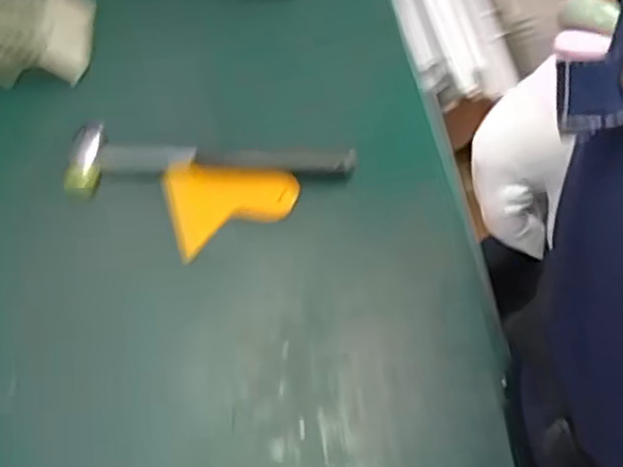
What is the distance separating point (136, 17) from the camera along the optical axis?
682 mm

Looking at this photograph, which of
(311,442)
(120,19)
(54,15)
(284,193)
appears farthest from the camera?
(120,19)

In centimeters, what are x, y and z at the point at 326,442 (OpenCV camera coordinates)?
(1.0, 14.6, 46.6)

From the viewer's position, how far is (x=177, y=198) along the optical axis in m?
0.54

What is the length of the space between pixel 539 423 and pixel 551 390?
0.04m

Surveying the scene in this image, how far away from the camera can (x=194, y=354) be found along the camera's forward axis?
0.60m

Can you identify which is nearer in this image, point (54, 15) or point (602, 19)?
point (602, 19)

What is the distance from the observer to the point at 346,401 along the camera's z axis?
0.48 m

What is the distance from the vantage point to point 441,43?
0.81 m

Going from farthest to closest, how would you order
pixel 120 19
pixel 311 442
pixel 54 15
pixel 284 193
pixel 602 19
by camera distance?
1. pixel 120 19
2. pixel 54 15
3. pixel 284 193
4. pixel 311 442
5. pixel 602 19

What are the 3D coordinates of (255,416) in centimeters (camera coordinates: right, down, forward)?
(-4.0, 13.0, 47.2)

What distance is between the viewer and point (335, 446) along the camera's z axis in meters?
0.47

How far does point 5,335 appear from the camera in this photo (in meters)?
0.58

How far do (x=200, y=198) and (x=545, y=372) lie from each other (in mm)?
305

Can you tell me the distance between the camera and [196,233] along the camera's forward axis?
536 millimetres

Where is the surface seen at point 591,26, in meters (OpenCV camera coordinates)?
(0.142, -0.105, 0.348)

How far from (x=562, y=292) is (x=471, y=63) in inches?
23.14

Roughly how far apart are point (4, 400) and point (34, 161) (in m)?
0.22

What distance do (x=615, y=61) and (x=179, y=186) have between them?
1.290 feet

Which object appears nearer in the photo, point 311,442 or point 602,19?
point 602,19

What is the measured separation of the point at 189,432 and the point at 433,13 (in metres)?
0.59

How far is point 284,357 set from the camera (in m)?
0.48
